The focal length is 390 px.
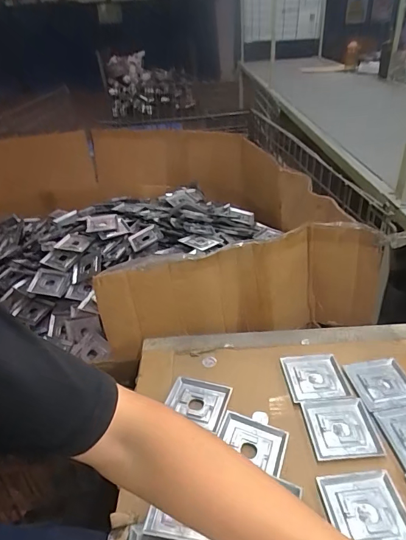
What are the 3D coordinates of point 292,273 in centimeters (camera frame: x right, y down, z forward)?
(17.7, 0.6, 78.0)

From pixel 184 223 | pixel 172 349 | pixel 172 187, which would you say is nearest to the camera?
pixel 172 349

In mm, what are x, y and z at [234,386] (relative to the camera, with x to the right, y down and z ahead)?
(50, 186, 627)

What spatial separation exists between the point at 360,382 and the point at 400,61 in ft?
7.618

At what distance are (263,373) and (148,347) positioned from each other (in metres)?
0.201

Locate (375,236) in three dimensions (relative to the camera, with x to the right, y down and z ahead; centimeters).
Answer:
(30.3, -6.0, 69.3)

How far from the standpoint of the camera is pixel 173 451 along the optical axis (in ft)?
1.045

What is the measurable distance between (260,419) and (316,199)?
527 mm

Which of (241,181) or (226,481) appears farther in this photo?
(241,181)

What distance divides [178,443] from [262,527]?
3.41 inches

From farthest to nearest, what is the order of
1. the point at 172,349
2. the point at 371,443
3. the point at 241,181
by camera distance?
the point at 241,181 → the point at 172,349 → the point at 371,443

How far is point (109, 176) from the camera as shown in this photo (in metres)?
1.598

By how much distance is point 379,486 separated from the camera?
0.477m

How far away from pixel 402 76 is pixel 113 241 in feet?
7.173

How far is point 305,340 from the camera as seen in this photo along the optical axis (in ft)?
2.276

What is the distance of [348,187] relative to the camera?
80.3 cm

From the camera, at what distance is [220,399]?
0.600 metres

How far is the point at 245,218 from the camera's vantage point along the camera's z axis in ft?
4.238

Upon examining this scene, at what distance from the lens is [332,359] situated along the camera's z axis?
0.648 metres

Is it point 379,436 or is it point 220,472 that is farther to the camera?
point 379,436

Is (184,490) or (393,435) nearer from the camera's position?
(184,490)

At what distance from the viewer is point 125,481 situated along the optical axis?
33.0 cm

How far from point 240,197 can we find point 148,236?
47.1 centimetres
